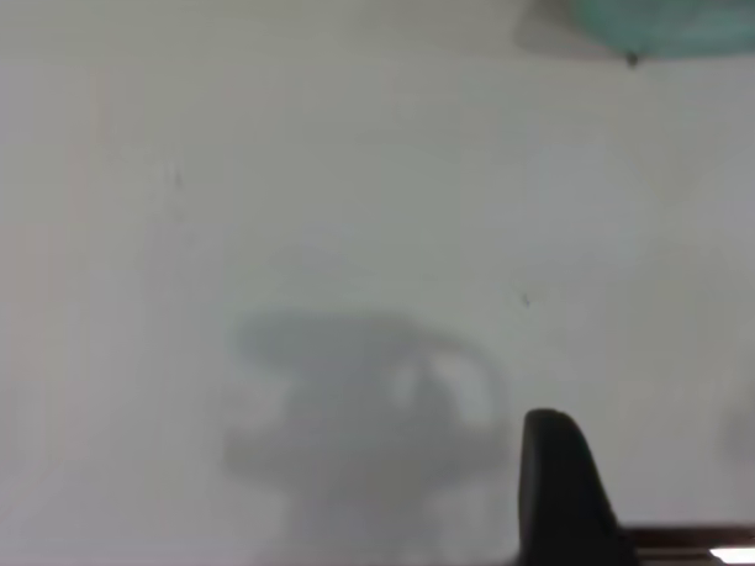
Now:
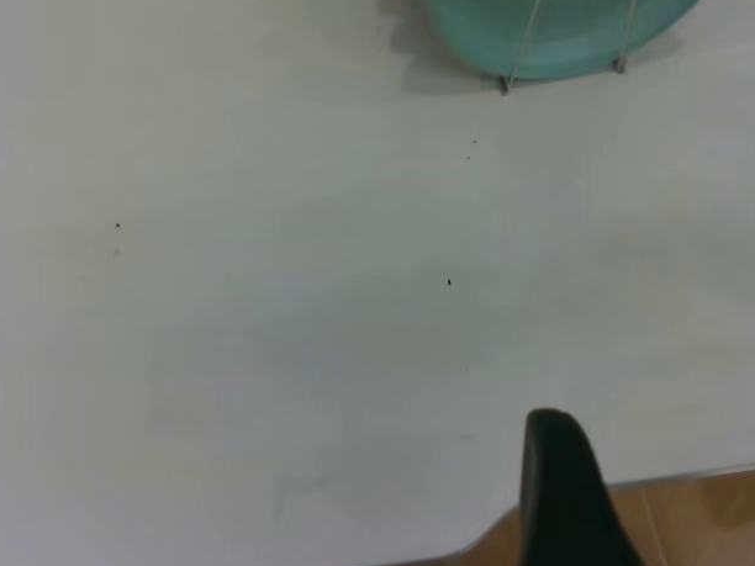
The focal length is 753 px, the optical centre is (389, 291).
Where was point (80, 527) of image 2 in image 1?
[149, 502]
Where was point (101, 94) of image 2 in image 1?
[168, 6]
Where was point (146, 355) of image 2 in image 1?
[213, 340]
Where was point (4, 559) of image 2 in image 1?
[77, 522]
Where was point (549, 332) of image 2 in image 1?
[625, 375]
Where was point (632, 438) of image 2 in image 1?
[681, 495]
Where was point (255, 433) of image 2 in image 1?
[317, 436]
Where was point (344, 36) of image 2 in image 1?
out of view
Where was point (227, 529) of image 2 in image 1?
[285, 524]
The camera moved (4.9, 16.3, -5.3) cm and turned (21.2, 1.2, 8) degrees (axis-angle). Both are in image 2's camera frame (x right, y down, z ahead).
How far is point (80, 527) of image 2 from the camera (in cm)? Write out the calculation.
Match in image 1: (149, 502)
Lens distortion: small
With the camera's turn undone = (149, 502) rotated by (-21.2, -1.2, -8) degrees = (139, 902)
Parallax in y = 902 - 527 = 375 px
Pixels from centre = 902 - 291 = 611 px
Depth = (focal length · move down - pixels from centre · move ahead) / parallax = (753 · 16.3 - 611 · (-5.3)) / 375 = (12273.9 - (-3238.3)) / 375 = 15512.2 / 375 = 41.4 cm
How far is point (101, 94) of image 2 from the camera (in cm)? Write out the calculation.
Match in image 1: (168, 6)
Lens distortion: small
With the camera's turn undone = (168, 6) rotated by (-21.2, -1.2, -8) degrees = (147, 328)
Parallax in y = 328 - 94 = 234 px
Pixels from centre = 328 - 291 = 37 px
Depth = (focal length · move down - pixels from centre · move ahead) / parallax = (753 · 16.3 - 37 · (-5.3)) / 234 = (12273.9 - (-196.1)) / 234 = 12470 / 234 = 53.3 cm
